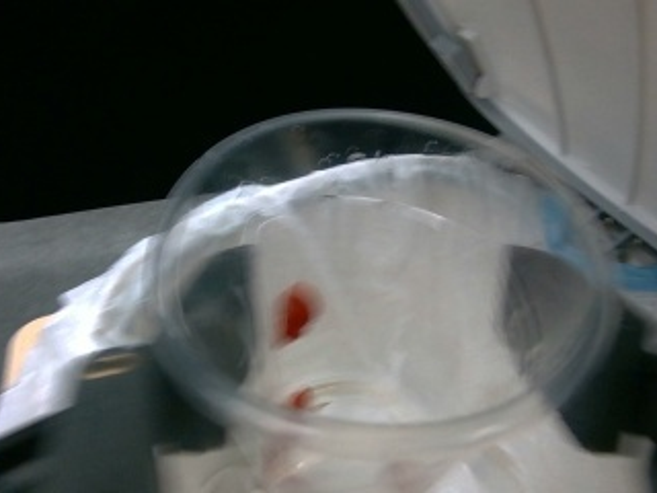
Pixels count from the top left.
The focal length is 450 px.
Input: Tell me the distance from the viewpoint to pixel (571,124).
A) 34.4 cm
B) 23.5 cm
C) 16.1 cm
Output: C)
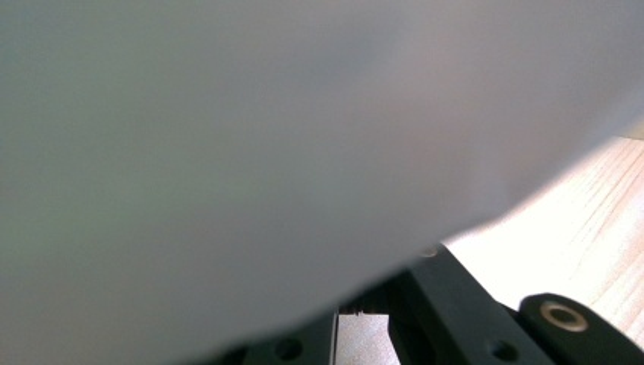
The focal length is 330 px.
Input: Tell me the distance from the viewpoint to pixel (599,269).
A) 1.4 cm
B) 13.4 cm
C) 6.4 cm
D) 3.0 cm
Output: B)
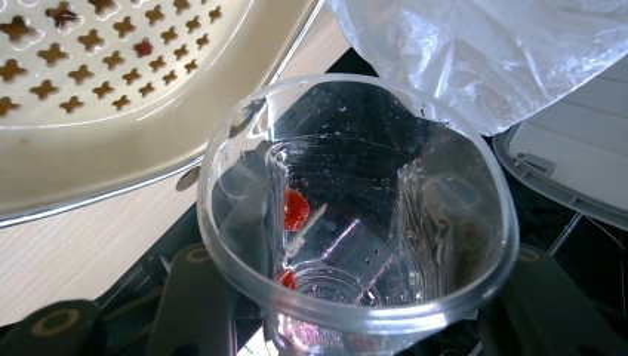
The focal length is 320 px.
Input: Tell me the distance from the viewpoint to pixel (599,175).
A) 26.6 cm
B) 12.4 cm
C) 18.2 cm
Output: A)
